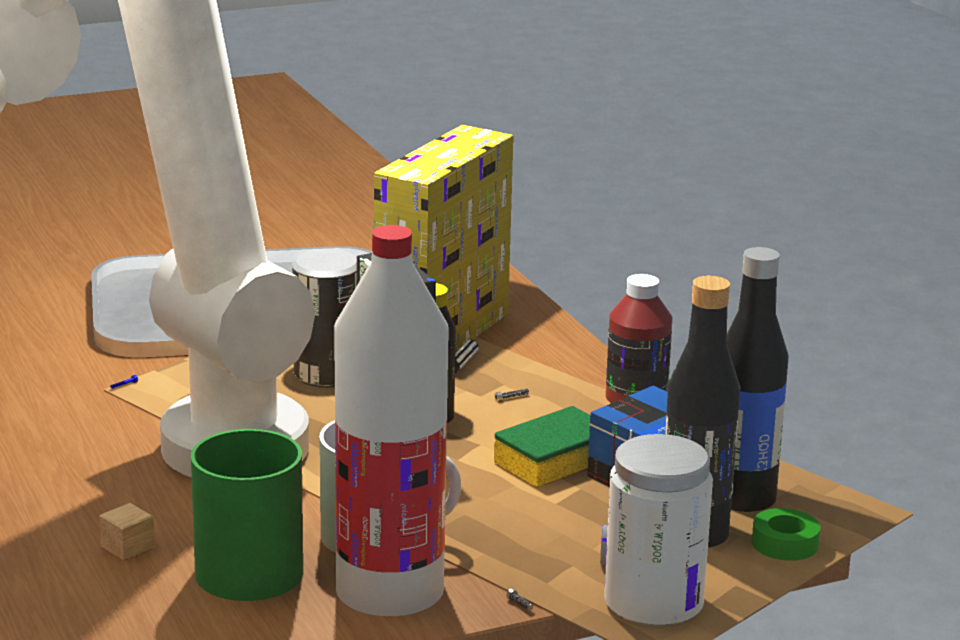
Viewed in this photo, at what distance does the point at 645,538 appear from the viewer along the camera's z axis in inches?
66.20

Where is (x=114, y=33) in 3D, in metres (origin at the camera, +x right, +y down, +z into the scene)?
(-1.068, -0.837, 6.335)

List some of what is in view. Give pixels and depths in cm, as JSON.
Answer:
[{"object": "bottle", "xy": [708, 396], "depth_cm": 177.8}]

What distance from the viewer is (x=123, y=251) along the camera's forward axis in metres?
2.42

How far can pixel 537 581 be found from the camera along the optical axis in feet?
5.83

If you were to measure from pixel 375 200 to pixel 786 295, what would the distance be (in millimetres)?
2656

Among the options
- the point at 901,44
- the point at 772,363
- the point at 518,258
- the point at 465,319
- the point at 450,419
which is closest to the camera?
the point at 772,363

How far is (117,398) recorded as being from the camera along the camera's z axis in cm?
207.8

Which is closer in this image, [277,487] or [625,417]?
[277,487]

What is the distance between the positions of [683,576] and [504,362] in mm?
515

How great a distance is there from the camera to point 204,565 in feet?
5.73

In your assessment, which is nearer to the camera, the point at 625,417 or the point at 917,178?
the point at 625,417

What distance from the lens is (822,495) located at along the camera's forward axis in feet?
6.32

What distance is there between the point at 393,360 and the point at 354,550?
0.568 ft

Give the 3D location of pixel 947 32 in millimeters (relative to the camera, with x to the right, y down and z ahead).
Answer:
(1409, -866, 6537)

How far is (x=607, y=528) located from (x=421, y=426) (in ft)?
0.71

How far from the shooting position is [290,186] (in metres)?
2.62

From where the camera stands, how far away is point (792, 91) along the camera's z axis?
596.5cm
